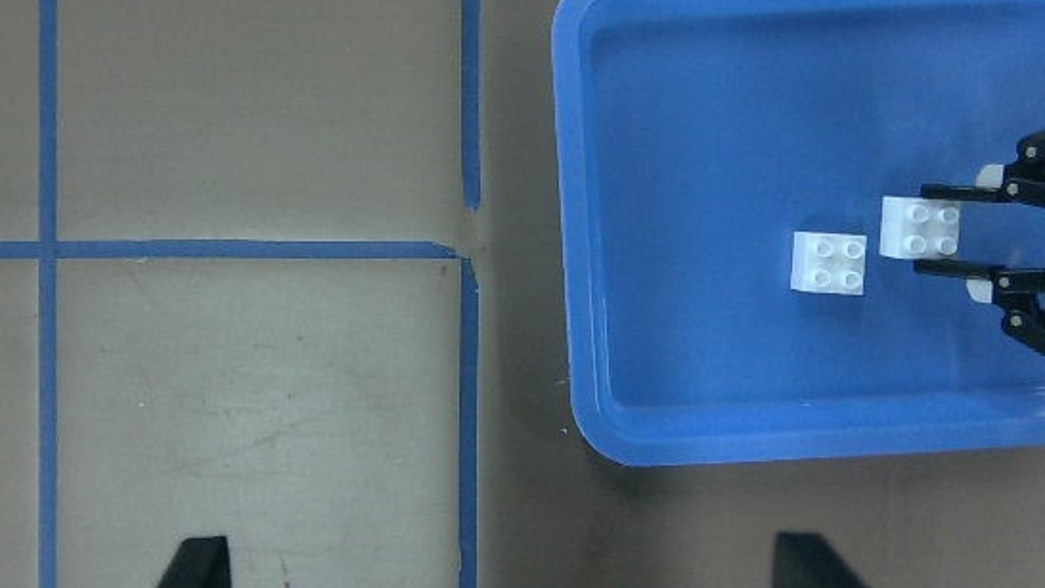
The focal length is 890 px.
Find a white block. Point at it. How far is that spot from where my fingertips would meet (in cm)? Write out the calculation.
Where the fingertips would meet: pixel (506, 544), depth: about 16.0 cm
White block: pixel (829, 261), depth: about 47.8 cm
Ahead = object depth - fingertip depth = 47.8 - 16.0 = 31.8 cm
Right of the fingertips: about 19.9 cm
Down from the fingertips: about -3.8 cm
Total distance = sqrt(ahead^2 + right^2 + down^2) = sqrt(31.8^2 + 19.9^2 + (-3.8)^2) = 37.7 cm
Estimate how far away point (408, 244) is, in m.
0.504
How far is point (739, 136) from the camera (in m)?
0.498
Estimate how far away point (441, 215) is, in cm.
50.4
